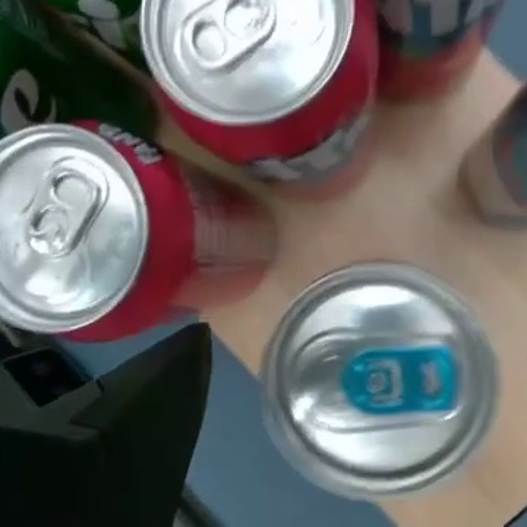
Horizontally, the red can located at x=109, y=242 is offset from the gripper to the left.
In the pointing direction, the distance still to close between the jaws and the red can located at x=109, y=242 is 0.022 m.
